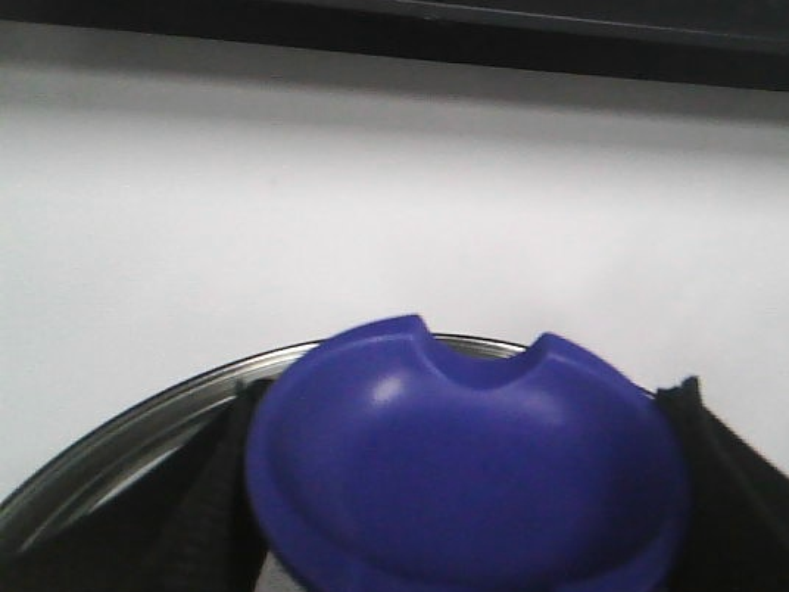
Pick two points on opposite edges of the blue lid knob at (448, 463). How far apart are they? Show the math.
True size ≈ 5.5 cm
Opposite edges: (248, 463), (682, 463)
Size in pixels = 682 - 248 = 434 px
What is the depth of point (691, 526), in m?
0.091
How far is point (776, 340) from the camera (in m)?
0.469
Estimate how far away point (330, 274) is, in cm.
38.7
